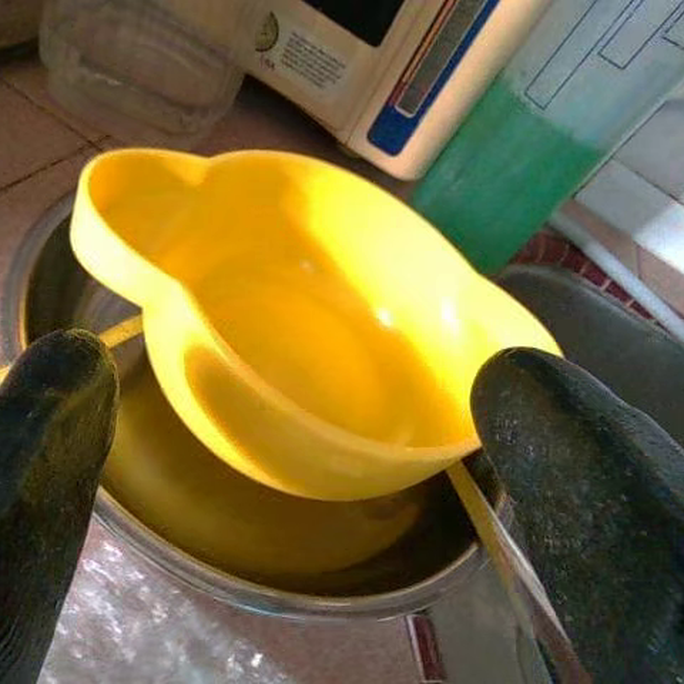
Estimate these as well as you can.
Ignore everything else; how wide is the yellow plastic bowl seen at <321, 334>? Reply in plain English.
The yellow plastic bowl seen at <321, 334> is roughly 4.6 in across.

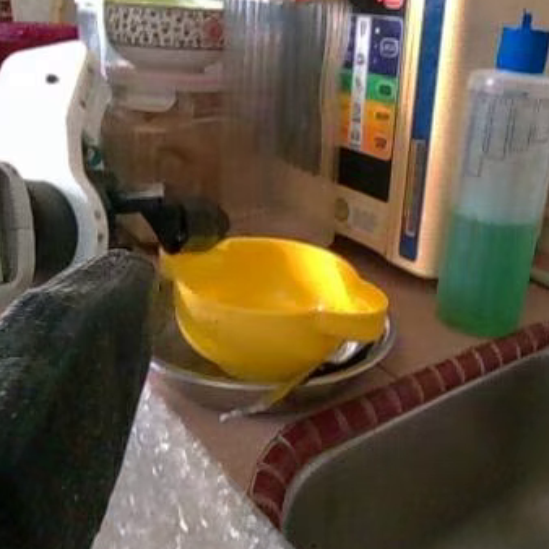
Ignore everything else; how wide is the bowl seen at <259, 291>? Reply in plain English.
The bowl seen at <259, 291> is roughly 4.3 in across.

